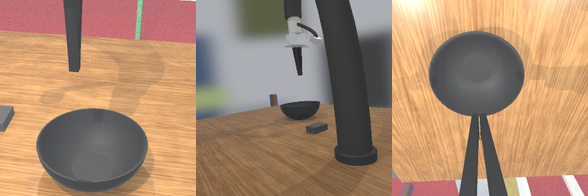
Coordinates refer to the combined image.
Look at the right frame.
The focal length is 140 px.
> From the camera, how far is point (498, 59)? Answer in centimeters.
32.0 cm
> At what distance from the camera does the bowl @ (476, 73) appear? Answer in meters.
0.341 m
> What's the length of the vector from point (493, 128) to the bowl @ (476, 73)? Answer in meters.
0.207 m
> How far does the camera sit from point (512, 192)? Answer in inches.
73.3 in
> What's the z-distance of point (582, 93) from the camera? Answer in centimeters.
40.6 cm
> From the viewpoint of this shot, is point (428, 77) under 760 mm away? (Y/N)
Y
